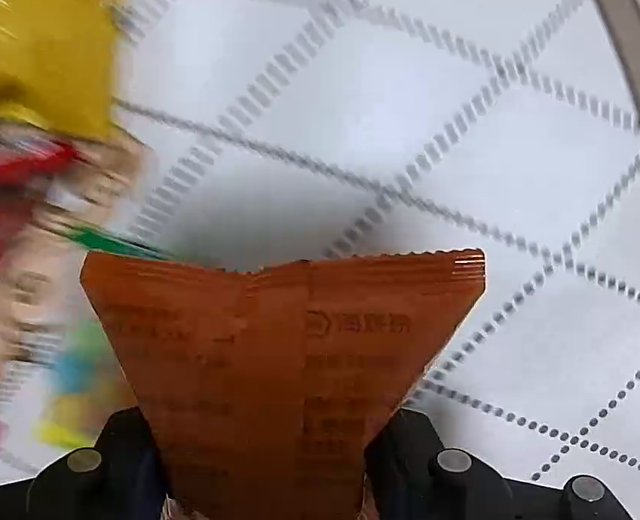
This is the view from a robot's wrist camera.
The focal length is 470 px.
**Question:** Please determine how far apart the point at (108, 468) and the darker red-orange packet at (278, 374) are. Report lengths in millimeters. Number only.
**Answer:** 36

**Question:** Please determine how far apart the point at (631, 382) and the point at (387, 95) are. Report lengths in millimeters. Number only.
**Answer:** 137

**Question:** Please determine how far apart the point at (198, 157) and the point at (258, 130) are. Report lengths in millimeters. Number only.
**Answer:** 22

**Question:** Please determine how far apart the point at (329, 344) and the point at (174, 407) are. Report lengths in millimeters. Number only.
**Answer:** 31

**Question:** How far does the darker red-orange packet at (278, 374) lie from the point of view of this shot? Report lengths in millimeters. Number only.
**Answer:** 78

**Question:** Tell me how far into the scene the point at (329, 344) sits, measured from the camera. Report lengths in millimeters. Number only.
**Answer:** 78

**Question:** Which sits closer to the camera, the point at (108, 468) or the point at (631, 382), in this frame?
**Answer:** point at (108, 468)

